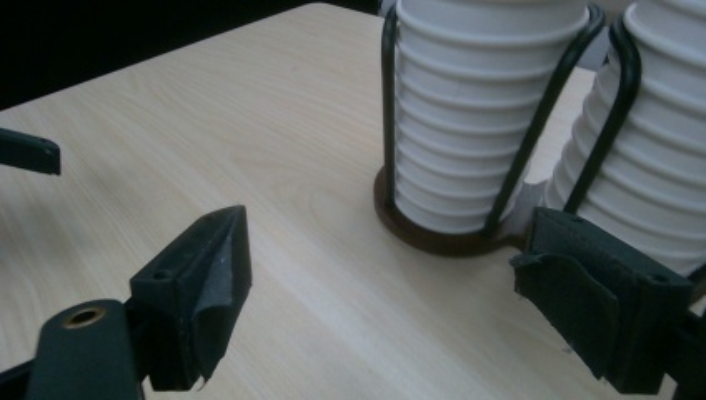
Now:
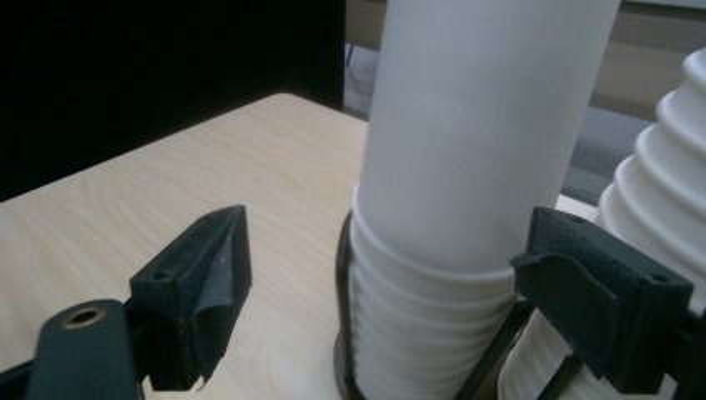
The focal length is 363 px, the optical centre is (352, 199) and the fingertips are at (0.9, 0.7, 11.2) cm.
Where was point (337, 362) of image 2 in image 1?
[378, 194]
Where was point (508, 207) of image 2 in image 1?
out of view
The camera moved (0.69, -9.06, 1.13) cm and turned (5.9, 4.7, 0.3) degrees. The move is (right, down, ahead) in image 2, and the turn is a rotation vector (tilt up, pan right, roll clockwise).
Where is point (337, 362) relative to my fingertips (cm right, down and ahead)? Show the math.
Same point in image 1: (378, 194)
Lens distortion: small
Corrected for the turn = (378, 194) rotated by (-5.9, -4.7, -0.3) degrees = (348, 231)
Disparity in y = 231 - 362 = -131 px
Pixels from centre = 231 - 199 = 32 px
Depth = (focal length · move down - pixels from centre · move ahead) / disparity = (363 · (-9.06) - 32 · 1.13) / (-131) = (-3288.78 - 36.16) / (-131) = -3324.94 / (-131) = 25.4 cm
Right of the camera = (x - centre x) · depth / focal length = (337 - 352) · 25.4 / 363 = -1.0 cm
Down from the camera = (y - centre y) · depth / focal length = (362 - 199) · 25.4 / 363 = 11.4 cm
From the fingertips = (right, down, depth) - fingertips = (-1.0, 11.4, 25.4) - (0.9, 0.7, 11.2) = (-1.9, 10.7, 14.2) cm
Between the fingers? no
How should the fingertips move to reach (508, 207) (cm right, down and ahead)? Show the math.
Same point in image 1: out of view, so can't triangulate
Depth ≈ 12.8 cm
Right of the camera = (x - centre x) · depth / focal length = (508 - 352) · 12.8 / 363 = 5.5 cm
Down from the camera = (y - centre y) · depth / focal length = (207 - 199) · 12.8 / 363 = 0.3 cm
From the fingertips = (right, down, depth) - fingertips = (5.5, 0.3, 12.8) - (0.9, 0.7, 11.2) = (4.6, -0.4, 1.6) cm
Between the fingers? no
